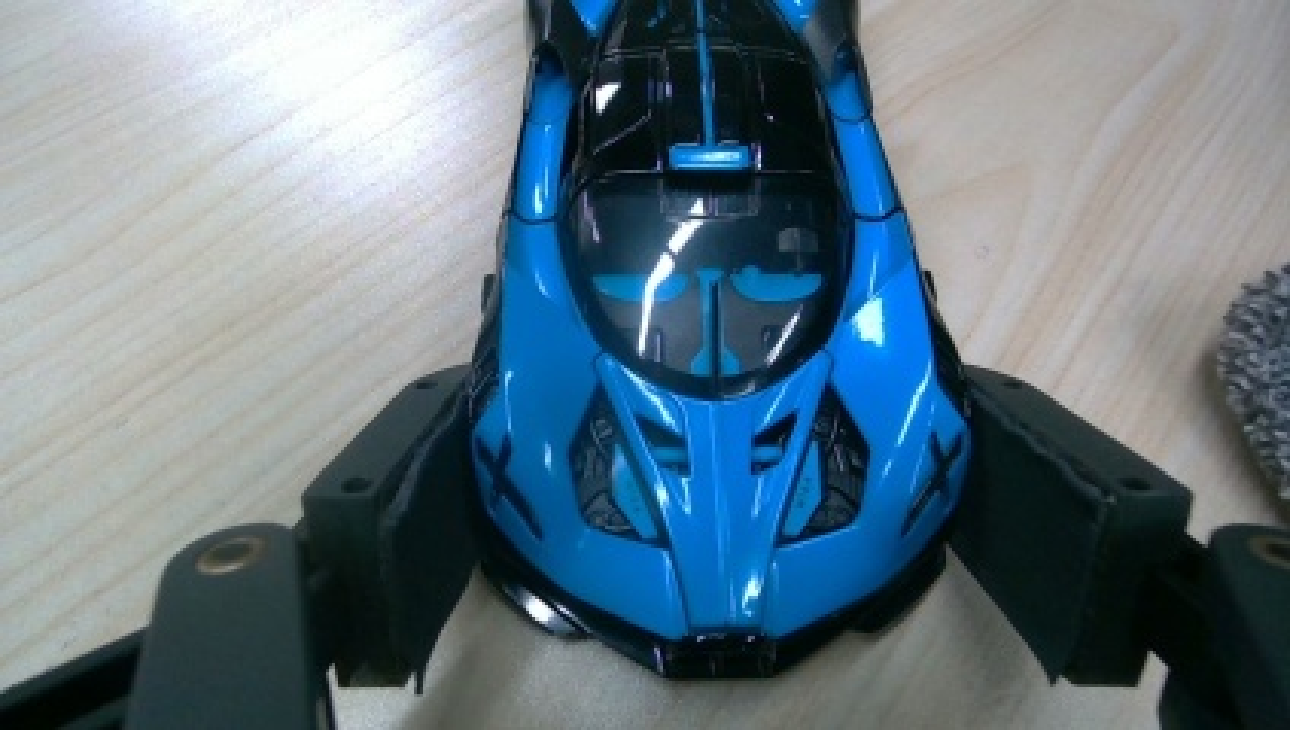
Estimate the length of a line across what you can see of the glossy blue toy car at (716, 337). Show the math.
Physical span ~ 5.9 cm
Edges: (482, 337), (947, 337)
Span in the image = 947 - 482 = 465 px
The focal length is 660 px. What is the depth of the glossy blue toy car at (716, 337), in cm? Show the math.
Depth = focal length * physical span / span in the image = 660 * 5.9 / 465 = 8.4 cm
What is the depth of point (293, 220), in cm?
13.6
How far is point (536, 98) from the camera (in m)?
0.10
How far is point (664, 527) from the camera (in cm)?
7.6
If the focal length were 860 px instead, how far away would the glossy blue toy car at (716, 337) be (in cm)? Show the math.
Depth = focal length * physical span / span in the image = 860 * 5.9 / 465 = 10.9 cm
